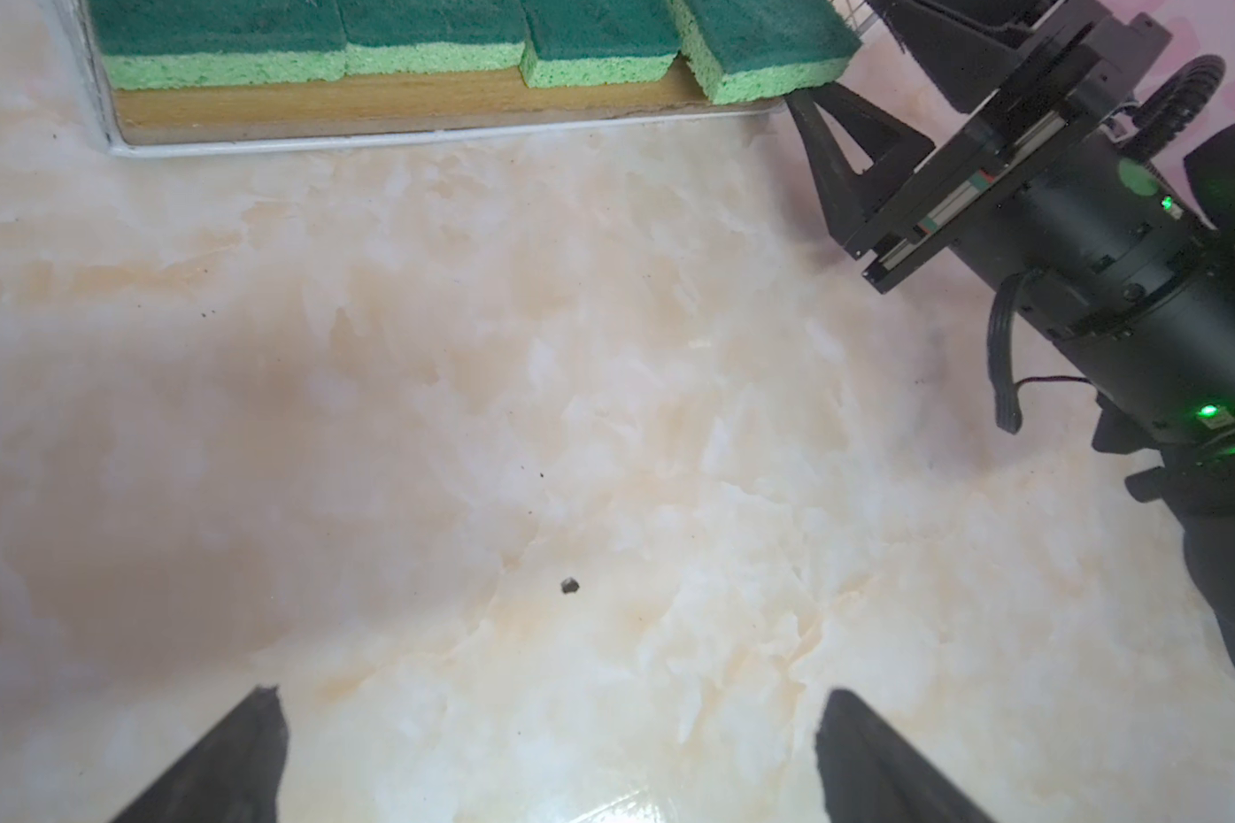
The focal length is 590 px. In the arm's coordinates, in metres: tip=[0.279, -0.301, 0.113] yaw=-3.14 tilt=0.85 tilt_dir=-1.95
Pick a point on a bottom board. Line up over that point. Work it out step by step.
Bottom board: pixel (407, 103)
Going straight down, the gripper lands at: (407, 660)
Offset right in the picture ~ -0.015 m
Offset up in the picture ~ 0.181 m
Picture right, in the arm's axes = (cos(yaw), sin(yaw)) = (cos(-3.14), sin(-3.14)) = (-1.000, -0.002)
Picture up, in the arm's axes = (-sin(yaw), cos(yaw)) = (0.002, -1.000)
Move = offset right * picture right + offset up * picture up = -0.015 * (-1.000, -0.002) + 0.181 * (0.002, -1.000) = (0.015, -0.181) m
New position = tip + move = (0.279, -0.301) + (0.015, -0.181) = (0.294, -0.482) m
Length of the move = sqrt(0.015**2 + (-0.181)**2) = 0.182 m
Lined up already (within 0.02 m)? 0.182 >= 0.02, so no
